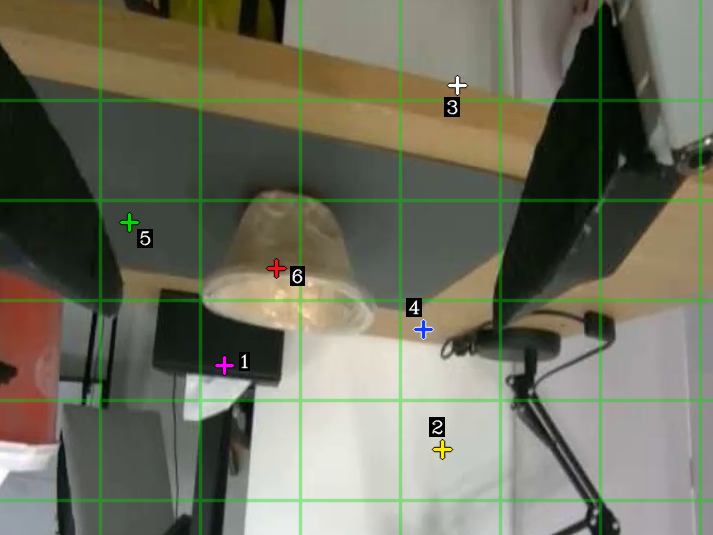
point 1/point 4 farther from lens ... point 4
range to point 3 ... 0.33 m
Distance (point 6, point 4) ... 0.54 m
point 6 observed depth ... 0.34 m
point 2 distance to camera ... 0.96 m
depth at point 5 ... 0.49 m
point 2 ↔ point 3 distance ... 0.73 m
